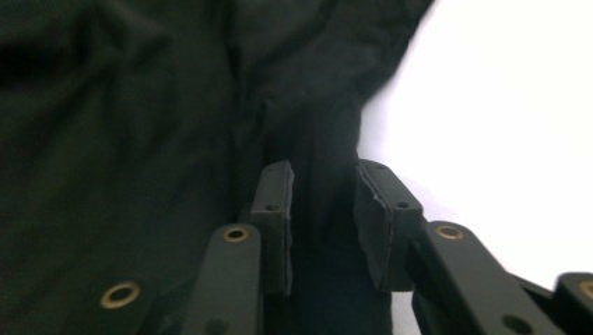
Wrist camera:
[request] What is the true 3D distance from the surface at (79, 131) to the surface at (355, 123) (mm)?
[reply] 116 mm
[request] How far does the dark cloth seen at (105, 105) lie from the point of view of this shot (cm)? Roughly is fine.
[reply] 13 cm
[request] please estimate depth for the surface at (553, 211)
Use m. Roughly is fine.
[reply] 0.13 m
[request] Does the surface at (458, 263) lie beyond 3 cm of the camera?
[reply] yes
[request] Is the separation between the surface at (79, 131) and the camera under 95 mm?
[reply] no
